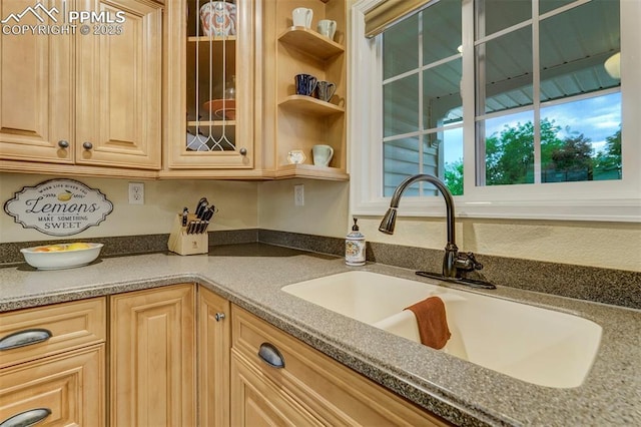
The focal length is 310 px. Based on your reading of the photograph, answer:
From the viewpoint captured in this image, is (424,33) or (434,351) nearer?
(434,351)

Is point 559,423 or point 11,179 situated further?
point 11,179

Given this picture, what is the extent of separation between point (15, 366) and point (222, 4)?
5.24 ft

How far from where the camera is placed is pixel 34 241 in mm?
1388

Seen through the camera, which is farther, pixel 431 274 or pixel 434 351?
pixel 431 274

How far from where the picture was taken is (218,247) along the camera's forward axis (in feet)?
6.16

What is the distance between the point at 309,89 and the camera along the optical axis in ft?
4.83

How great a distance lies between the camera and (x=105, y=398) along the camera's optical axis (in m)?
1.02

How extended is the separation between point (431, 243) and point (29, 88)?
1.59 metres

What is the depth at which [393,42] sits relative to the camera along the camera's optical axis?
5.04ft

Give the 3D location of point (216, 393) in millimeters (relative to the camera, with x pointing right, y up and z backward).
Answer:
(-346, -600, -1046)

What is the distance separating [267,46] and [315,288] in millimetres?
1134

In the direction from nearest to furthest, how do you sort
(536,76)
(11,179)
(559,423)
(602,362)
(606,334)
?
(559,423)
(602,362)
(606,334)
(536,76)
(11,179)

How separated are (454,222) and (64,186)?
1.69 meters

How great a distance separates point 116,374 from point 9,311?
364 millimetres

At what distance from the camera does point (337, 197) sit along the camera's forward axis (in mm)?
1591

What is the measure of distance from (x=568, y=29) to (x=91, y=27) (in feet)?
6.30

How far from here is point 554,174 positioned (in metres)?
1.03

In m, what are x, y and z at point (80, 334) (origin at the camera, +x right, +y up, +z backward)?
(-0.75, -0.38, -0.98)

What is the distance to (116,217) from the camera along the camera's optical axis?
5.21 ft

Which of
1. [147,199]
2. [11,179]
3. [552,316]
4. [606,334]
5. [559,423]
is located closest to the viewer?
[559,423]

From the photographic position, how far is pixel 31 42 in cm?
115

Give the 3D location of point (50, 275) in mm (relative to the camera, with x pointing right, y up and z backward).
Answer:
(-982, -224, -1140)
